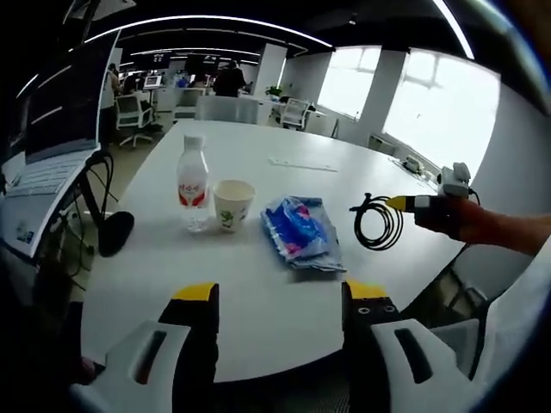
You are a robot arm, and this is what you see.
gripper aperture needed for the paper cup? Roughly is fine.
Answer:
0.06 m.
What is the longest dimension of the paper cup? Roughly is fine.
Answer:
0.09 m.
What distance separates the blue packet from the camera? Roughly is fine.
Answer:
0.33 m.
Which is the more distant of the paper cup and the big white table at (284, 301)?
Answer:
The paper cup.
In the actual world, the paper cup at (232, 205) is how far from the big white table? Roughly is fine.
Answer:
0.17 m.
